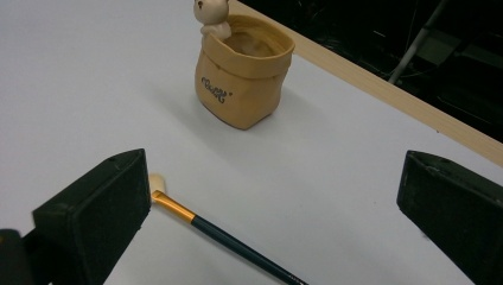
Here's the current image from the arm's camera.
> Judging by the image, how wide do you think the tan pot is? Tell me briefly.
Somewhere near 73 millimetres.
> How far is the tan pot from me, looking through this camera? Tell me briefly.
Looks like 191 millimetres.
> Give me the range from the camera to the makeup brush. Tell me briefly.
Roughly 168 millimetres.
